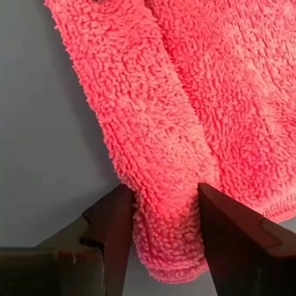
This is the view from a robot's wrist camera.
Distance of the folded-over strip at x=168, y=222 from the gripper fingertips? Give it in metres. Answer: 0.013 metres
